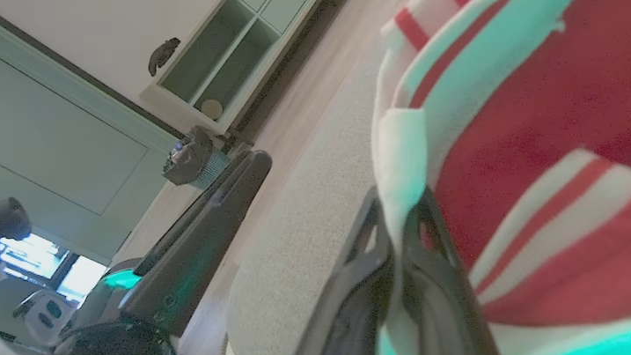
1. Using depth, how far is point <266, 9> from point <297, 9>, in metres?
0.159
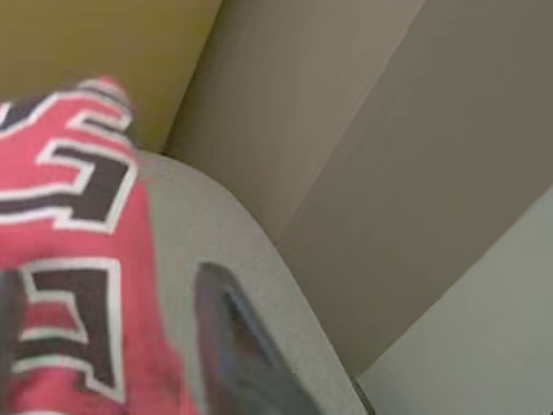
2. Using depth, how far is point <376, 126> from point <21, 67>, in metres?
0.257
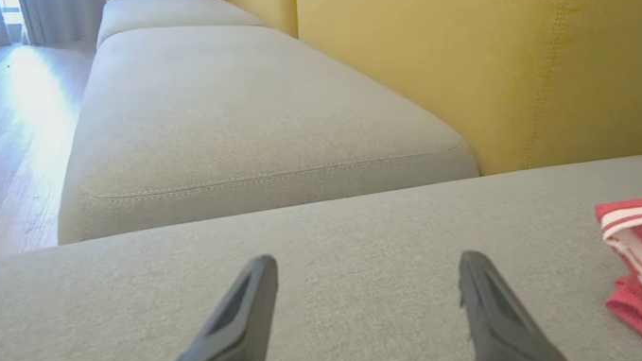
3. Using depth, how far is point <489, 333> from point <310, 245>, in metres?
0.272
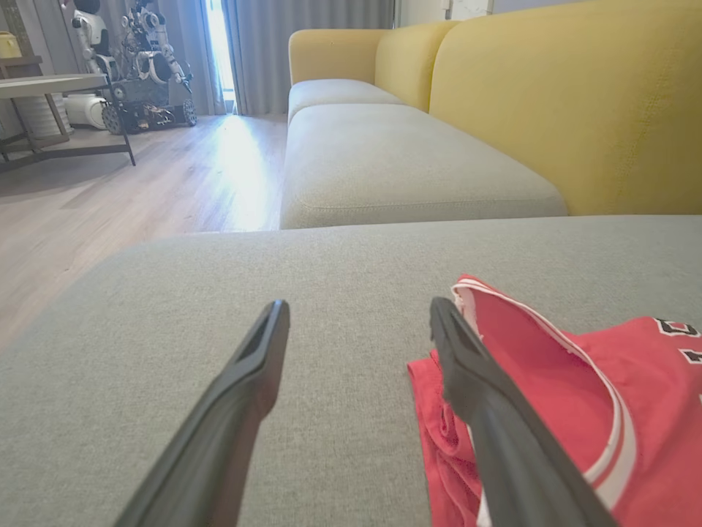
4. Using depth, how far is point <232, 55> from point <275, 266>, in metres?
3.602
